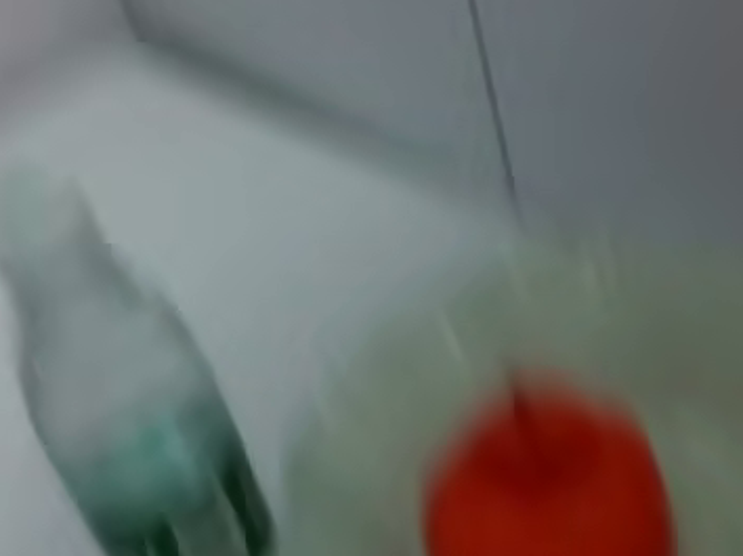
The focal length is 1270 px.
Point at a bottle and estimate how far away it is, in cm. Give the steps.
Pixel: (131, 416)
Endpoints: (36, 427), (195, 347)
Apparent size = √((195 − 36)² + (427 − 347)²) = 178 px
Real size ≈ 5.6 cm
Depth = focal length × real size / apparent size = 1270 × 5.6 / 178 = 40.0 cm
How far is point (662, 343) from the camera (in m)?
0.493
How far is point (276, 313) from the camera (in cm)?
62.2
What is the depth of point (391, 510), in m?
0.472
